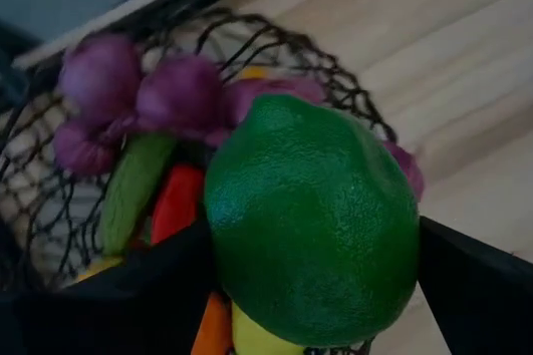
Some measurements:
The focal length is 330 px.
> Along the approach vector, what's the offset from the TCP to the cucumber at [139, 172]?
13.9 cm
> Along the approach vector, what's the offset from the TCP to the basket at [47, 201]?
19.5 cm
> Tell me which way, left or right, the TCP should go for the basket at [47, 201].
Left
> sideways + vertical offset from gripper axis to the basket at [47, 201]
Left: 25.1 cm, down: 7.6 cm
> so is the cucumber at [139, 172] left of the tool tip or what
Yes
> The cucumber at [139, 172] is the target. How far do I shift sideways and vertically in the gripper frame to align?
Left: 12.6 cm, down: 2.7 cm
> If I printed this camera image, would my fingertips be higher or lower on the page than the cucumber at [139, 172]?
Lower
